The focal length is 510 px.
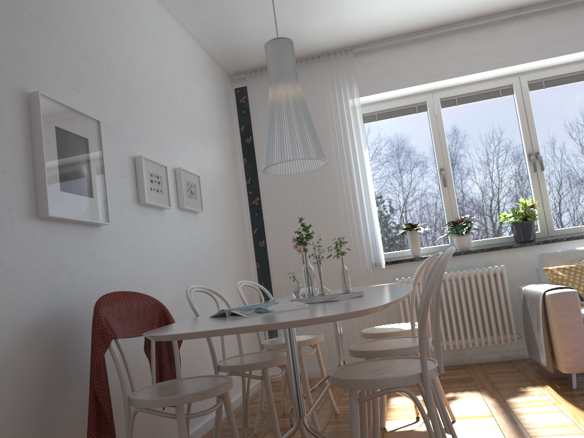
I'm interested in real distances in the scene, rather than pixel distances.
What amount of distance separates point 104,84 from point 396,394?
2707mm

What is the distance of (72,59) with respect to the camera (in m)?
2.42

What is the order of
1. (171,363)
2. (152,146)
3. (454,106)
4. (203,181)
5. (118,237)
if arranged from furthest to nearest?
(454,106) > (203,181) > (152,146) > (118,237) > (171,363)

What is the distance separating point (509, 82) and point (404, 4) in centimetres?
128

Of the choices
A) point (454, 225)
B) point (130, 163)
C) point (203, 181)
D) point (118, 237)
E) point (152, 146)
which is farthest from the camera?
point (454, 225)

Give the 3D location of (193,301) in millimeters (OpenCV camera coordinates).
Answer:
(-495, 373, 2543)

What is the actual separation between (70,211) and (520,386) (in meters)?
2.92

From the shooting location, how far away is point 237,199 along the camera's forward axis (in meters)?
4.56

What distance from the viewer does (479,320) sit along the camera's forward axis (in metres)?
4.03

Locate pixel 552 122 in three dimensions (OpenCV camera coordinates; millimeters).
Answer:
(2299, -932, 4466)

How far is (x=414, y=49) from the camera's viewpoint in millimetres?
4534

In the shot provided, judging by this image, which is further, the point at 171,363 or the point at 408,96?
the point at 408,96

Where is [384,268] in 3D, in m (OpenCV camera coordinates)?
(0.80, 0.35, 4.37)

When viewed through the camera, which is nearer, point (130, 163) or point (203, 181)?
point (130, 163)

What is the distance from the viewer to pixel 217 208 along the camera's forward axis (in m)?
4.03

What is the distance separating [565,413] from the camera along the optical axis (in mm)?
2666

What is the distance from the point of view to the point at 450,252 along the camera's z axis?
1.73 metres

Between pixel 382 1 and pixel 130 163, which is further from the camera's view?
pixel 382 1

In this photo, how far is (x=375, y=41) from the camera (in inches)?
180

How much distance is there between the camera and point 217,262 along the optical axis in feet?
12.6

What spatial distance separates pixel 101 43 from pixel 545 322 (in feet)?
10.2

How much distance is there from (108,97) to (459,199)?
10.4 ft

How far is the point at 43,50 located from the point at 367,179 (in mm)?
2895
